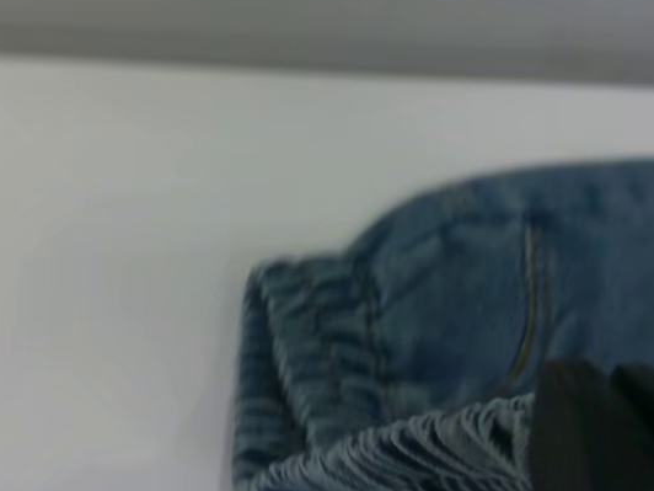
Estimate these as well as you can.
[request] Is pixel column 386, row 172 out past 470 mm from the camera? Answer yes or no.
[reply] no
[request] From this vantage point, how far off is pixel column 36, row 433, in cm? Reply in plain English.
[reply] The camera sees pixel column 36, row 433 at a depth of 31 cm.
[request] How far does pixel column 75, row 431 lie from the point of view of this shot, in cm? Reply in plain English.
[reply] The z-distance from the camera to pixel column 75, row 431 is 31 cm.
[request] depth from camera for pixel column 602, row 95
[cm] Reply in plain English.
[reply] Pixel column 602, row 95 sits 39 cm from the camera.
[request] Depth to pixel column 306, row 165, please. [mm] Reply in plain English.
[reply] Seen from the camera, pixel column 306, row 165 lies at a depth of 360 mm.
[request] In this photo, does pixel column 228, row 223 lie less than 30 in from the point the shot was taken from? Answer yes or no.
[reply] yes
